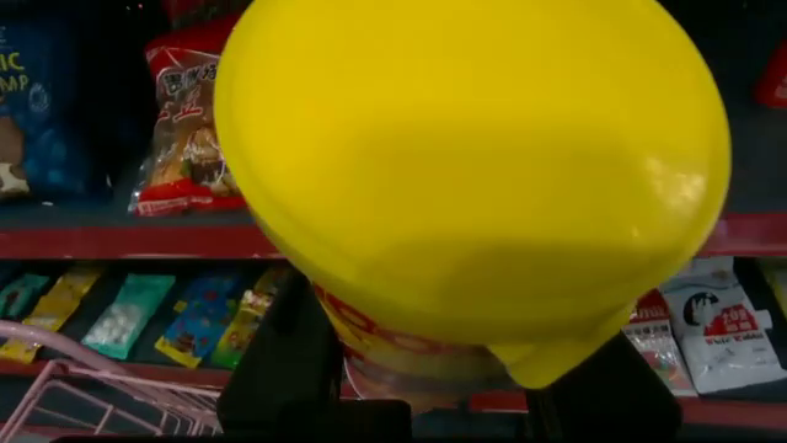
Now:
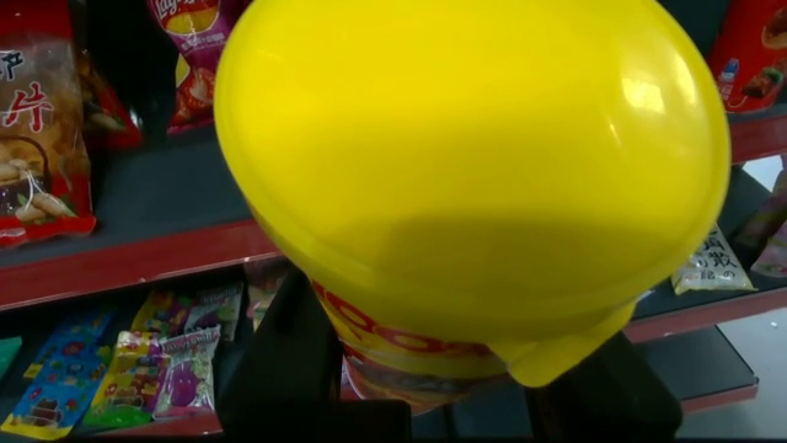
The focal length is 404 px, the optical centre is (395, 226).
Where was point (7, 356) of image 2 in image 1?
[164, 289]
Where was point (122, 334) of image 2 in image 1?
[247, 292]
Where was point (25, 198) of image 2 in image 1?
[217, 175]
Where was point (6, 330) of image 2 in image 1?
[166, 269]
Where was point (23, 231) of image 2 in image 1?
[211, 200]
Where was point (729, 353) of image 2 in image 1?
out of view
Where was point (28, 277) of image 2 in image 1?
[210, 237]
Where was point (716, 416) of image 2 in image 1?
out of view
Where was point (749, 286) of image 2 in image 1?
out of view
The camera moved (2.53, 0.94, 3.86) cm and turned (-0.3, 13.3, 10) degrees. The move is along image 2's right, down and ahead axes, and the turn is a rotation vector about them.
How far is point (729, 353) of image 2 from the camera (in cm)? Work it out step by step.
Same point in image 1: out of view, so can't triangulate
Depth by eye: about 101.0 cm
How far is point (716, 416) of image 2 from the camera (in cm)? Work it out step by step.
Same point in image 1: out of view, so can't triangulate
Depth by eye: about 101.5 cm
